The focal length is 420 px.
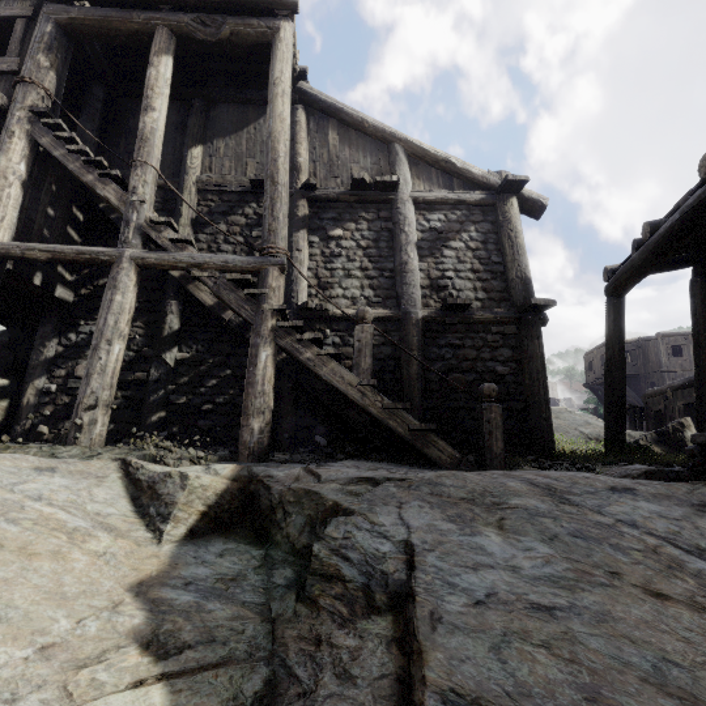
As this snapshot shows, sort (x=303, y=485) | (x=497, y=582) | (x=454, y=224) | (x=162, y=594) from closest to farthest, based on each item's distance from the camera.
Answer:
(x=497, y=582) < (x=162, y=594) < (x=303, y=485) < (x=454, y=224)

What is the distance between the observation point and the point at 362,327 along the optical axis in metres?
6.43

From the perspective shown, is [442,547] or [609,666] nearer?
[609,666]

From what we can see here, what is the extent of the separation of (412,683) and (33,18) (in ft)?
39.1

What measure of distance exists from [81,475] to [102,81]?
9.63 m

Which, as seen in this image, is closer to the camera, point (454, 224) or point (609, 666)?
point (609, 666)

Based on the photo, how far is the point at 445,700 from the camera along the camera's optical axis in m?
2.18

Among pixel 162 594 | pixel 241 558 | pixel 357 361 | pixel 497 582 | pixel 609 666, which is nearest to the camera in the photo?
pixel 609 666

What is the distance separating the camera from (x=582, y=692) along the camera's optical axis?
2125 millimetres

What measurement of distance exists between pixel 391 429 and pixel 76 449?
4220 millimetres

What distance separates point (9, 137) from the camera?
6.79 m

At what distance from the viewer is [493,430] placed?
20.2 feet

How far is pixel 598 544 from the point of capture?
10.2ft

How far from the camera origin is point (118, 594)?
294 centimetres

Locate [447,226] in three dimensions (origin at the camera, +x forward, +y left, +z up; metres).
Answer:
(9.50, -2.11, 2.84)

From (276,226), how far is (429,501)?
15.9 feet

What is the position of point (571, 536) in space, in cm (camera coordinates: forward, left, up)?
(318, -160, -134)

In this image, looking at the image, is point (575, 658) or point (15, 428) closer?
point (575, 658)

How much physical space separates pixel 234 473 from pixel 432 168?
27.8 ft

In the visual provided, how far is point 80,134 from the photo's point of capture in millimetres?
8926

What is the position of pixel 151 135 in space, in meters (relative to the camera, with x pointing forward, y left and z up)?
(7.01, 3.51, 3.78)

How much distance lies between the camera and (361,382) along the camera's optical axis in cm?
607

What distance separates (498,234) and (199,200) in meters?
6.79
